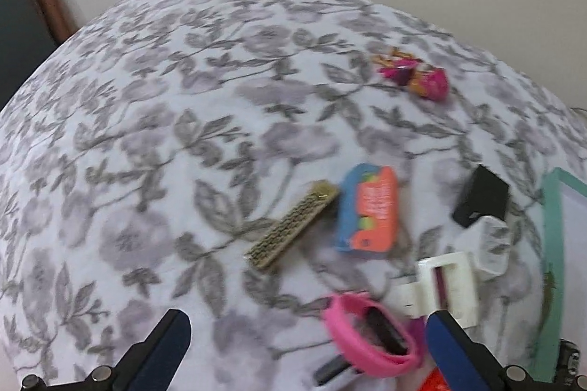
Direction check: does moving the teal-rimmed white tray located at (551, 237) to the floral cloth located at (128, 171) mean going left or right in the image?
left

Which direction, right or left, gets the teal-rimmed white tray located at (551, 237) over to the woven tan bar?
left

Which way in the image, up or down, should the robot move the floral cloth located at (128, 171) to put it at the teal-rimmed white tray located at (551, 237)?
down

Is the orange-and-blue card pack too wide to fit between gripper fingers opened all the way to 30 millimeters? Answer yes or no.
Yes

